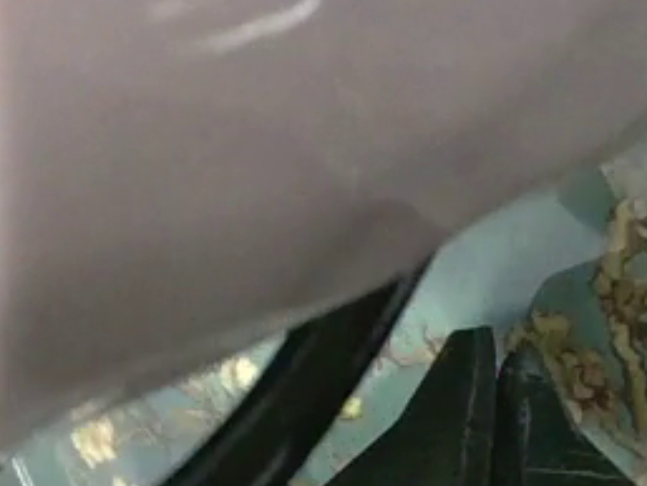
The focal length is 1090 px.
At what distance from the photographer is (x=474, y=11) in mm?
71

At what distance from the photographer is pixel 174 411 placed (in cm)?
23.7

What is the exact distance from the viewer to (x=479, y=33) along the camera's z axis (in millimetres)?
72

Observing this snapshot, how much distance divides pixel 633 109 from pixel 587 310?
1.82 inches

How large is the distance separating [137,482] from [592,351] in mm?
154

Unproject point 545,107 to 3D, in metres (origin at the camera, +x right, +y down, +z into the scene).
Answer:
(0.017, -0.011, 0.083)

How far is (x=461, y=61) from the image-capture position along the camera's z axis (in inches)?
2.85

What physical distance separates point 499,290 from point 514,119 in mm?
71

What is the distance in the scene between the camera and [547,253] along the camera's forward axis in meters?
0.140

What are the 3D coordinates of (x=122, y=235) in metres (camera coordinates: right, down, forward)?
(-0.011, 0.000, 0.062)

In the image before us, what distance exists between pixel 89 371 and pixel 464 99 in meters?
0.030

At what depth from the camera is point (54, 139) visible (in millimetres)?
56

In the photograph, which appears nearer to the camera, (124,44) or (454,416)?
(124,44)

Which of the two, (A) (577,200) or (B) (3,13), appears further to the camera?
(A) (577,200)

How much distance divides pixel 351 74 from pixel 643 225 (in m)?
0.071

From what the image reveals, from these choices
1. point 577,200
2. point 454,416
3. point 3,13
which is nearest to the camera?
point 3,13

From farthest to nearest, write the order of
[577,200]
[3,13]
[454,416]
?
1. [577,200]
2. [454,416]
3. [3,13]

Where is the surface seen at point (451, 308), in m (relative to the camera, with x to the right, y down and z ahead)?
(0.019, 0.009, 0.158)

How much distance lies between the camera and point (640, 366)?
0.134m

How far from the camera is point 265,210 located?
2.65 inches

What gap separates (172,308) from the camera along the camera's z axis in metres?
0.068
